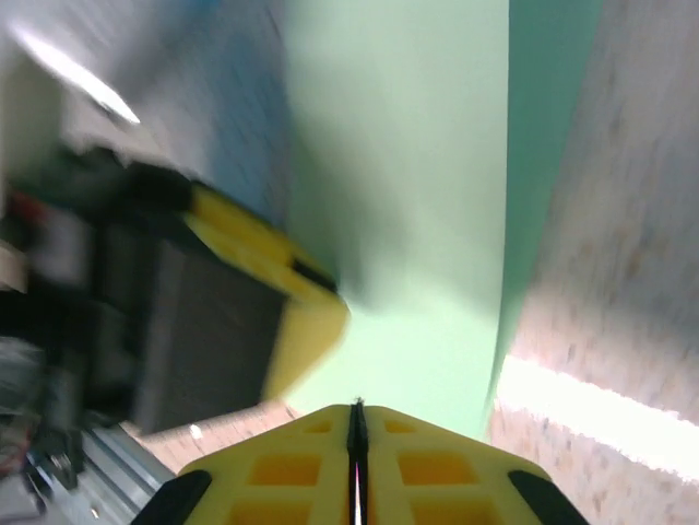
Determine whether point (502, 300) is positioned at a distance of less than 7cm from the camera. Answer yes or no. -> no
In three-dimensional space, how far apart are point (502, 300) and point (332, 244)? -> 6.7cm
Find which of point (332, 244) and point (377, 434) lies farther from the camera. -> point (332, 244)
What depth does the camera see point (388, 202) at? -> 14.9cm
